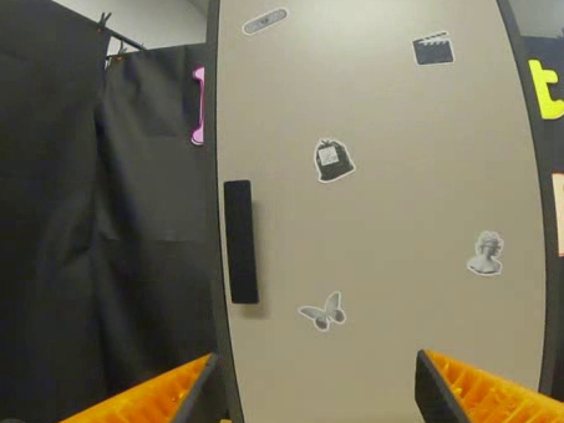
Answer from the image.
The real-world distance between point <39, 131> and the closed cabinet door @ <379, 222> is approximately 1.077m.
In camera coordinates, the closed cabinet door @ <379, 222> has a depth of 0.400m.
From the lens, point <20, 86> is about 0.977m away.
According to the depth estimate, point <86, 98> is 1.192m from the camera.
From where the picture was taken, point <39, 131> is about 1.038m away.
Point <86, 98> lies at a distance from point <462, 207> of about 1.234m.
